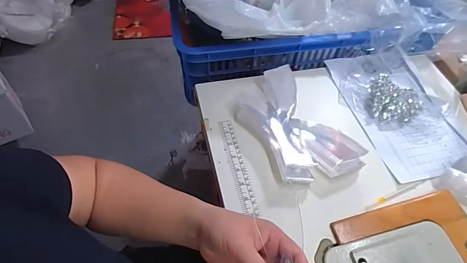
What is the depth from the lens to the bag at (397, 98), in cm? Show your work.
Opposite edges: (346, 77), (437, 125)
Physical size across the view ≈ 19.9 cm
Apparent size = √((437 − 346)² + (125 − 77)²) = 103 px
Focal length ≈ 310 px
Depth = focal length × physical size ÷ apparent size = 310 × 19.9 ÷ 103 = 59.9 cm
